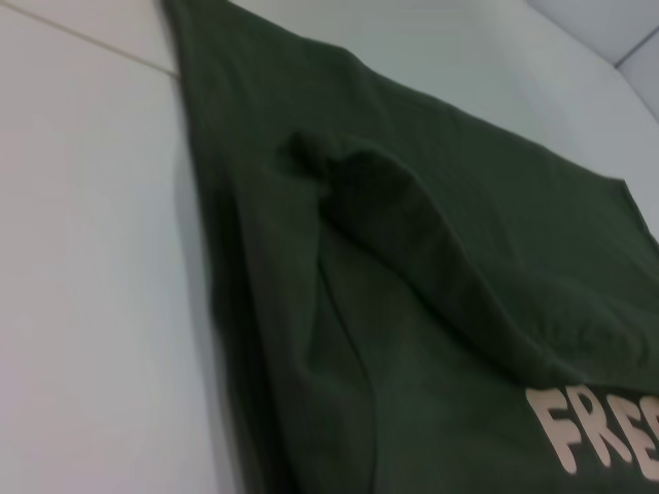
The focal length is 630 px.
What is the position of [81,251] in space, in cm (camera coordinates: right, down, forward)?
(-8.3, 0.0, 21.9)

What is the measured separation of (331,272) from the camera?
275mm

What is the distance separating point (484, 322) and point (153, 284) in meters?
0.152

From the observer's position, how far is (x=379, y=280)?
0.948 feet

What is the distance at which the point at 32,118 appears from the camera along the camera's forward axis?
0.242m

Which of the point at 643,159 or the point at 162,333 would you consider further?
the point at 643,159

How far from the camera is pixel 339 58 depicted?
1.405ft

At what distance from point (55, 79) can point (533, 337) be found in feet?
0.875

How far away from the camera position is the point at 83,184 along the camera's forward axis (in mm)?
237

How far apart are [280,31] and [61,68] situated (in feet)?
0.565

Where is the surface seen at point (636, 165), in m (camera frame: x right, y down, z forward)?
(0.370, -0.101, 0.747)

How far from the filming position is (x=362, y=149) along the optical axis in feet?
0.889

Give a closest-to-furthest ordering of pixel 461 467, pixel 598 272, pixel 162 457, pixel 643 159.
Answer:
pixel 162 457, pixel 461 467, pixel 598 272, pixel 643 159

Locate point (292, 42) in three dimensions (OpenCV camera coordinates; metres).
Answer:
(-0.019, -0.134, 0.405)

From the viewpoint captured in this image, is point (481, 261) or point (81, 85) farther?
point (481, 261)

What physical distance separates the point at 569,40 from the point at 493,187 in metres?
0.642

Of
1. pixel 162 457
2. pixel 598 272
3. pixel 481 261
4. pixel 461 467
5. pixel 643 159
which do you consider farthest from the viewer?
pixel 643 159

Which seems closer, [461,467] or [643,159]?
[461,467]

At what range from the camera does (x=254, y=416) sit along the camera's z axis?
218 millimetres

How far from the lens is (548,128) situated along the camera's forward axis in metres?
0.630

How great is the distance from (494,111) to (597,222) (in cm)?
13.2

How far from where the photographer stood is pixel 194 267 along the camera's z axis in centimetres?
24.4

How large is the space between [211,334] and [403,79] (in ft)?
1.044
